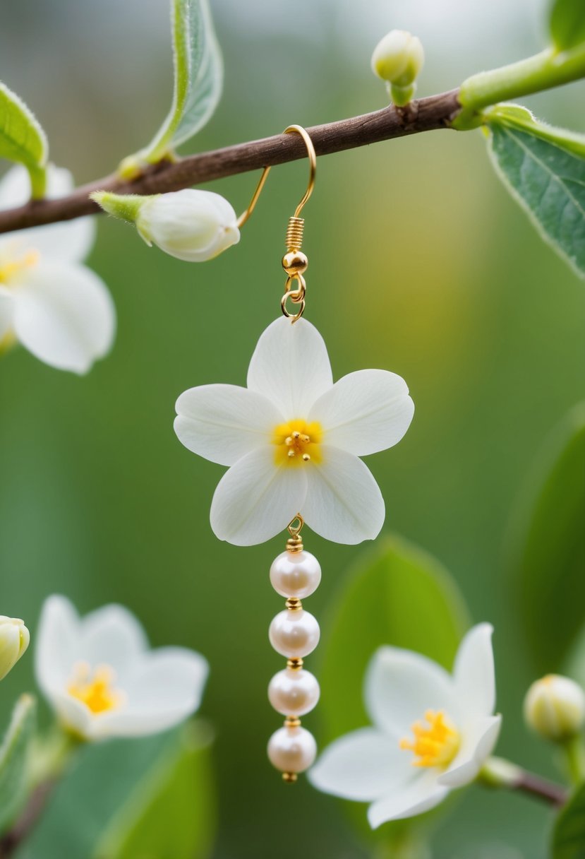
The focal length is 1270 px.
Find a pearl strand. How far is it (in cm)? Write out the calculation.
Location: (293, 646)
Endpoints: (291, 780), (298, 517)
Span in the image = √((298 − 291)² + (780 − 517)²) = 263 px
True span ≈ 3.1 cm
Depth = focal length × true span ÷ span in the image = 1270 × 3.1 ÷ 263 = 15.0 cm
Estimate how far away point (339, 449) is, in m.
0.143
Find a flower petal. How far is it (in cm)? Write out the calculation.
Location: (156, 694)
Endpoints: (94, 738), (202, 657)
Span in the image = √((202 − 94)² + (738 − 657)²) = 135 px
True span ≈ 1.9 cm
Depth = focal length × true span ÷ span in the image = 1270 × 1.9 ÷ 135 = 17.9 cm
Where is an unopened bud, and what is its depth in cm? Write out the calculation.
Location: (178, 221)
Endpoints: (92, 197), (238, 234)
Span in the image = √((238 − 92)² + (234 − 197)²) = 151 px
True span ≈ 1.6 cm
Depth = focal length × true span ÷ span in the image = 1270 × 1.6 ÷ 151 = 13.5 cm
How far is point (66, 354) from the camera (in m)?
0.164
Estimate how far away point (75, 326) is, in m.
0.167
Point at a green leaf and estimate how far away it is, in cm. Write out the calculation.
Location: (381, 619)
Endpoints: (353, 817), (417, 549)
Span in the image = √((417 − 353)² + (817 − 549)²) = 276 px
True span ≈ 4.0 cm
Depth = focal length × true span ÷ span in the image = 1270 × 4.0 ÷ 276 = 18.4 cm
